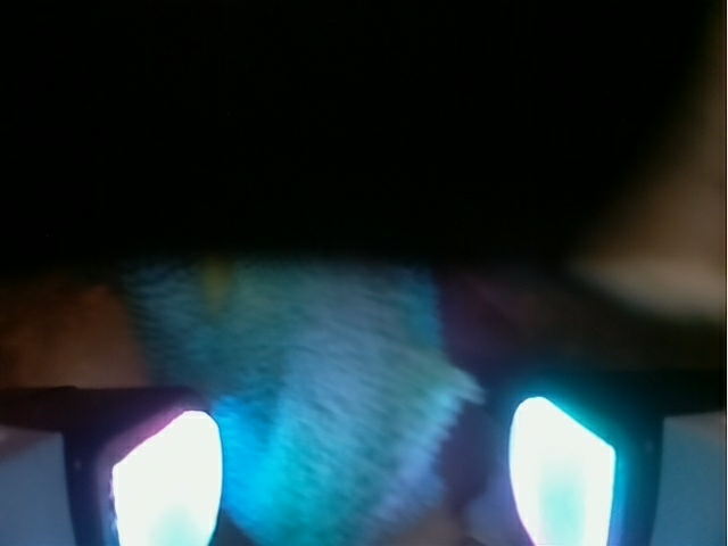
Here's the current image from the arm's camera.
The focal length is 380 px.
sensor-to-pixel (35, 315) distance (inches)	3.5
pixel (99, 333) depth (from camera) (inches)	3.5
camera range to pixel (403, 506) (inches)	3.5
estimated 3D distance, pixel (35, 315) to pixel (515, 342) (inches)	4.7
